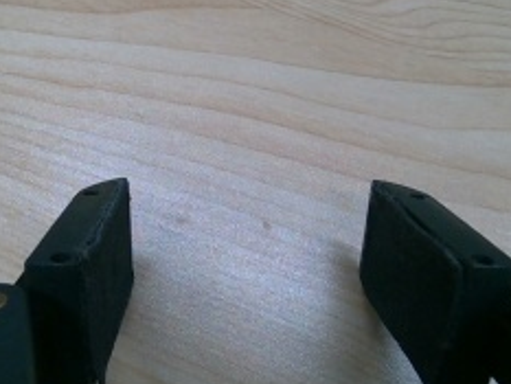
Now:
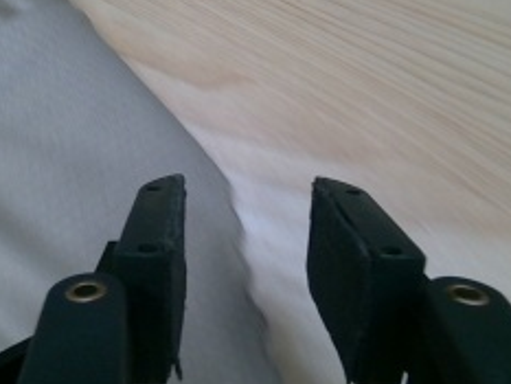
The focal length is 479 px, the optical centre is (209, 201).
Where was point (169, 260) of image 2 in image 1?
on the gripper
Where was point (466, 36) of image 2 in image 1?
out of view
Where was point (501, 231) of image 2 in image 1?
[201, 5]
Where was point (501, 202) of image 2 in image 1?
out of view
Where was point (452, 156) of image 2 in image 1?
out of view
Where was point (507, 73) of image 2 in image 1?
out of view
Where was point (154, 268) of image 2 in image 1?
on the gripper
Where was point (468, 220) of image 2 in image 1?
[172, 1]
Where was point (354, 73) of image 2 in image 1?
out of view
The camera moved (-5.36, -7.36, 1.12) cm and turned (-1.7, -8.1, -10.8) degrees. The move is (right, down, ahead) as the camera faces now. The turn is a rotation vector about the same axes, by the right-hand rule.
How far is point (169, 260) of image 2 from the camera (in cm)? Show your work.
Match in image 1: it moves with the camera, so can't triangulate
Estimated depth ≈ 7.2 cm
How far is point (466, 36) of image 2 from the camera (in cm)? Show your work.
Match in image 1: out of view, so can't triangulate
Estimated depth ≈ 17.4 cm
